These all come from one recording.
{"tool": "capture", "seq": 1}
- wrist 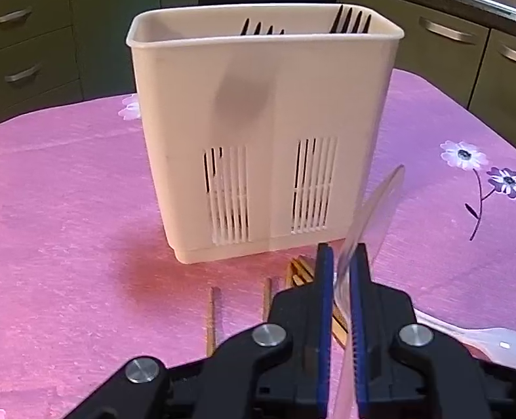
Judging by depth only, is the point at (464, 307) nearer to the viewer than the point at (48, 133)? yes
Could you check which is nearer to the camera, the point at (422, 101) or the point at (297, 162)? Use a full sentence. Depth-wise, of the point at (422, 101) and the point at (297, 162), the nearer is the point at (297, 162).
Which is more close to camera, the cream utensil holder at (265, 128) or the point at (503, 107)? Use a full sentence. Of the cream utensil holder at (265, 128) and the point at (503, 107), nearest the camera position is the cream utensil holder at (265, 128).
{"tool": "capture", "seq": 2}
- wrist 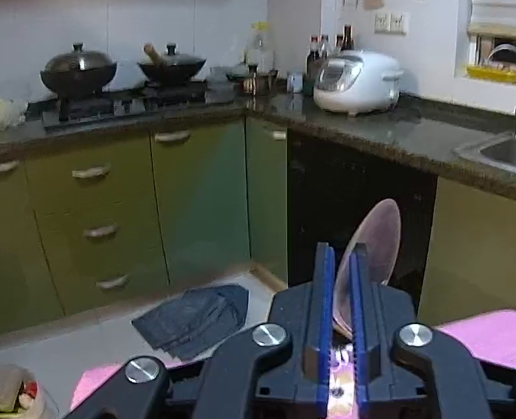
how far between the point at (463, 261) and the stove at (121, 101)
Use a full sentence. The segment joining the point at (463, 261) and the stove at (121, 101) has a length of 53.9 in.
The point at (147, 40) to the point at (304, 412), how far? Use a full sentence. The straight-line distance between the point at (147, 40) and the point at (304, 412) is 78.4 in.
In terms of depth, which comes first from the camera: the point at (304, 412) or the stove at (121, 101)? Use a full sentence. Measured from the camera, the closer of the point at (304, 412) and the stove at (121, 101) is the point at (304, 412).
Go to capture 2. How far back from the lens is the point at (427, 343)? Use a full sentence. Seen from the camera, the point at (427, 343) lies at a depth of 2.9 in.
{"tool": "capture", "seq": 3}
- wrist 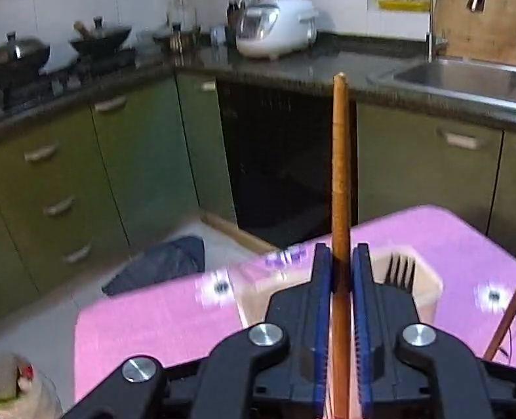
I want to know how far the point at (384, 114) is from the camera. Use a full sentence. Along the camera's viewing axis, the point at (384, 114) is 38.6 in out.
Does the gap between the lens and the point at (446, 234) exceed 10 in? yes
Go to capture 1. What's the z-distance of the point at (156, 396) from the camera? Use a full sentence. The estimated depth of the point at (156, 396) from the camera is 2.7 in.
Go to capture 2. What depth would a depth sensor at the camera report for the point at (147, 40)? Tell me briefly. The depth at the point at (147, 40) is 70.5 in.
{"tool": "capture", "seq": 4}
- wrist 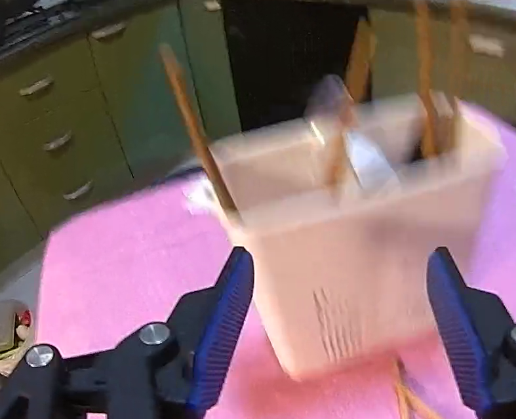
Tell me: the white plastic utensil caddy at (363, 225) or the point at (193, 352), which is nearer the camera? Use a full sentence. Of the white plastic utensil caddy at (363, 225) and the point at (193, 352), the one in front from the camera's view is the point at (193, 352).
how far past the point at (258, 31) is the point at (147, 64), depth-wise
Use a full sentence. The offset in depth of the point at (147, 64) relative to the point at (258, 31) is 10.8 in.
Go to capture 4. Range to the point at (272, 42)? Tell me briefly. The depth of the point at (272, 42) is 46.8 in.
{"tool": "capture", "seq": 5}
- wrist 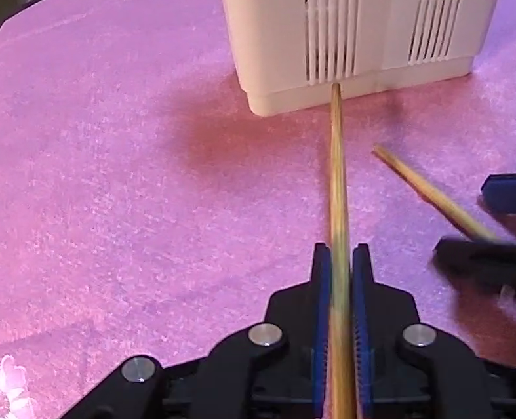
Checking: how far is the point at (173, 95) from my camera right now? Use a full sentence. The camera is separated from the point at (173, 95) by 8.7 in.
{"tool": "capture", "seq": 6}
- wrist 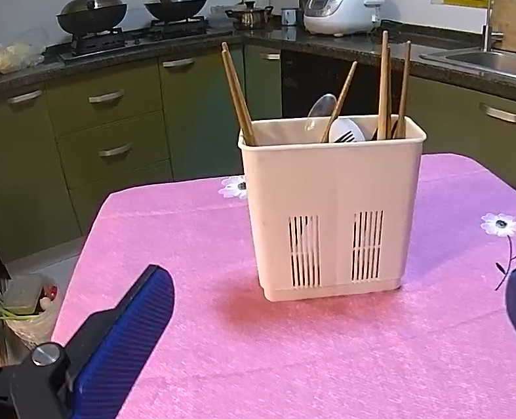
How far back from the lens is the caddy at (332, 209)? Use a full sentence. The z-distance from the camera to the caddy at (332, 209) is 12.6 in.
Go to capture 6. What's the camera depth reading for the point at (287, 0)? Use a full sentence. In camera coordinates, the point at (287, 0) has a depth of 79.1 in.
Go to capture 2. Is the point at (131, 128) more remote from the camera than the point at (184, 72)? no
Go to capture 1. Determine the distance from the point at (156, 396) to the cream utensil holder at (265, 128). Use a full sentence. The real-world distance between the point at (156, 396) and the cream utensil holder at (265, 128) is approximately 6.5 in.
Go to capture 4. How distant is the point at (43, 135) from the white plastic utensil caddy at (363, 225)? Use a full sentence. The white plastic utensil caddy at (363, 225) and the point at (43, 135) are 56.2 in apart.
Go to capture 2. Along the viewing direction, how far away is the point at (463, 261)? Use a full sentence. Seen from the camera, the point at (463, 261) lies at a depth of 35.1 in.
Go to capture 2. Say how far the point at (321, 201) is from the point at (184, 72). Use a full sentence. The point at (184, 72) lies at a distance from the point at (321, 201) of about 31.5 in.
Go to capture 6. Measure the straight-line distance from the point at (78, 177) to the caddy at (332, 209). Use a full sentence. The estimated distance from the caddy at (332, 209) to the point at (78, 177) is 57.5 in.
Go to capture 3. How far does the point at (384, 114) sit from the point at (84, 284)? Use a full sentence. A straight line from the point at (84, 284) to the point at (384, 114) would be 55.2 in long.
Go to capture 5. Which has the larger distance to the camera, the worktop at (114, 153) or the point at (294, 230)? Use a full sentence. Out of the worktop at (114, 153) and the point at (294, 230), the one further from the camera is the worktop at (114, 153).
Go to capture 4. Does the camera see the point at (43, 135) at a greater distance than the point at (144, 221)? yes
